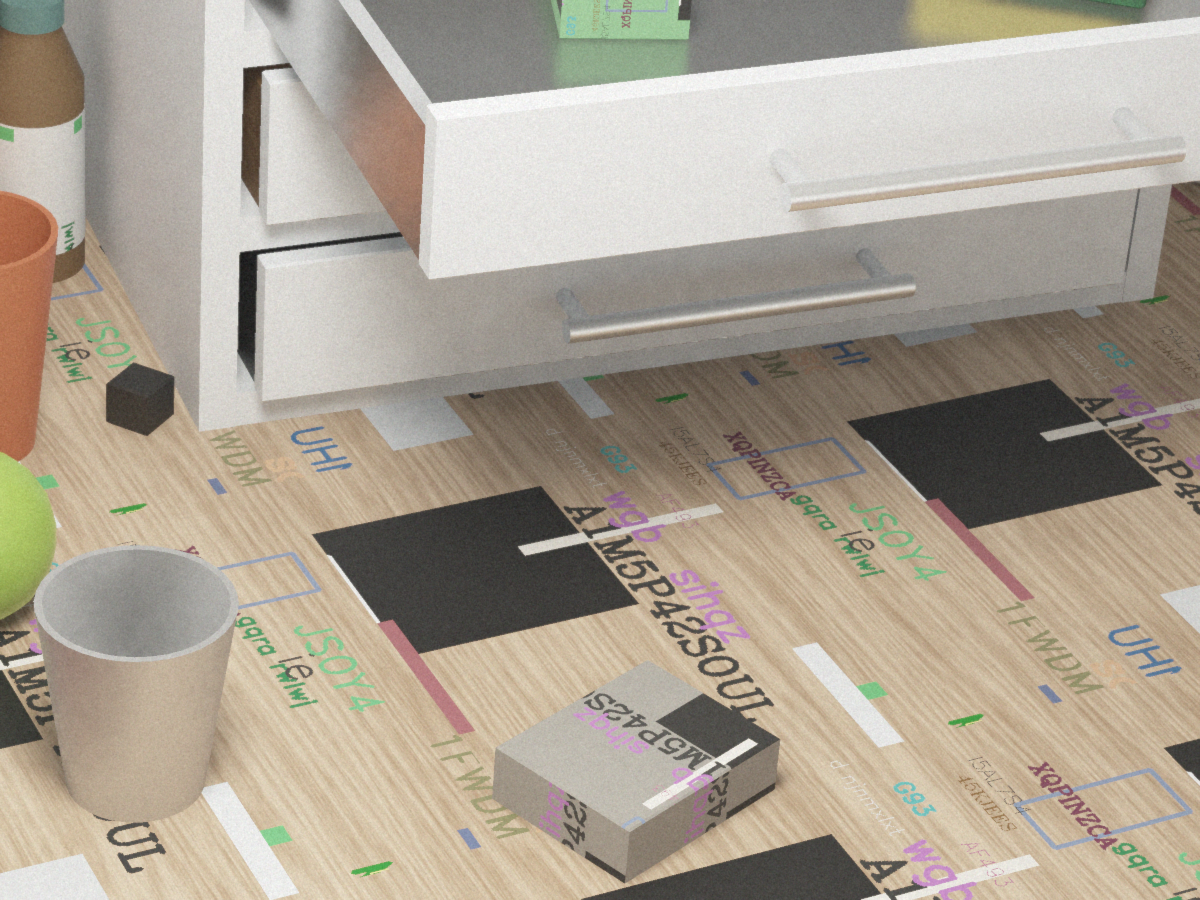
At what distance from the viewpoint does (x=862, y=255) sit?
5.870 feet

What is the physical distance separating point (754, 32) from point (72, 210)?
356 mm

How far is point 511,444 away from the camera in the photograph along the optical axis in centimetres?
173.7

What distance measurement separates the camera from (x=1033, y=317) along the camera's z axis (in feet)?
6.114

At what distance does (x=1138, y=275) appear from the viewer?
6.155 ft

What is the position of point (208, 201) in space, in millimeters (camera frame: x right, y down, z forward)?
(-167, -106, 1667)

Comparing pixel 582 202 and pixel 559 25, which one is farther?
pixel 559 25

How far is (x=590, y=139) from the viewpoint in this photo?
1456mm

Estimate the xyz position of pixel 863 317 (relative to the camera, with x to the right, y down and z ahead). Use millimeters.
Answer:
(122, -62, 1814)

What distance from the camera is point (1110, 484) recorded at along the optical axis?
1.743m

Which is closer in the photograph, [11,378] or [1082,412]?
[11,378]

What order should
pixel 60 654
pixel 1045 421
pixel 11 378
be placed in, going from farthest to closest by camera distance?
pixel 1045 421 > pixel 11 378 > pixel 60 654

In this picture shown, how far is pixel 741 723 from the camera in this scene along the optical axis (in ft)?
5.013

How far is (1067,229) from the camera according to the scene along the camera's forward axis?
1830 millimetres

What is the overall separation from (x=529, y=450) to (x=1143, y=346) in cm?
31.4

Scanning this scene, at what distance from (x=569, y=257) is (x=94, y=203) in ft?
1.464

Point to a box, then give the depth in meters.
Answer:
[635,770], 1.498 meters

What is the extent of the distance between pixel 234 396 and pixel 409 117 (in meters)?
0.293
